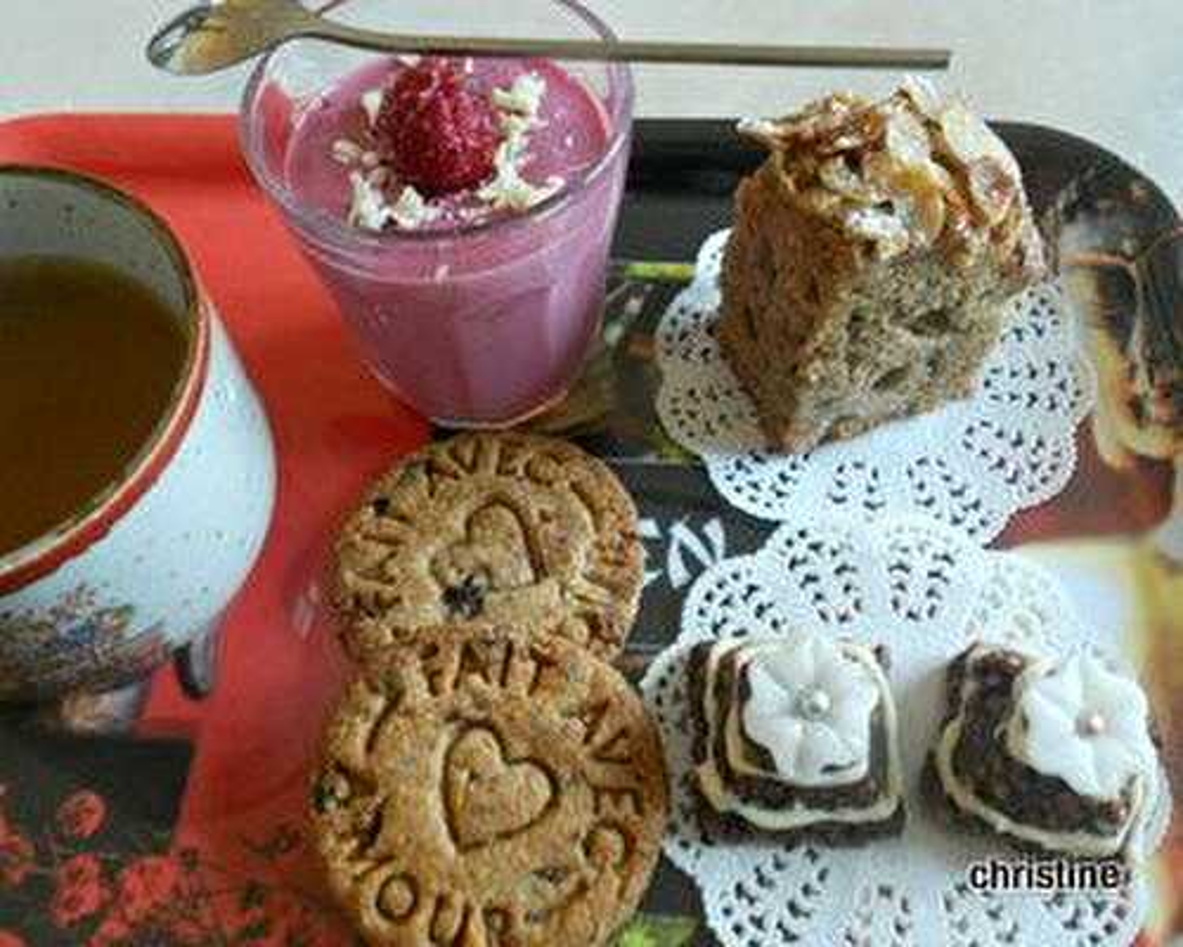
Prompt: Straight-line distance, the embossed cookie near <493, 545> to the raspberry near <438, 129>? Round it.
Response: 8 centimetres

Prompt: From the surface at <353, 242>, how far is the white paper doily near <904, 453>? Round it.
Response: 12 centimetres

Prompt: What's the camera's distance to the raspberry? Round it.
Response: 45 centimetres

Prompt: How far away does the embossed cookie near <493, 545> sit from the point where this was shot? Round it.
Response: 47 centimetres

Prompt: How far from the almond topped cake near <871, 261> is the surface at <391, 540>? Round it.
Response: 11 centimetres

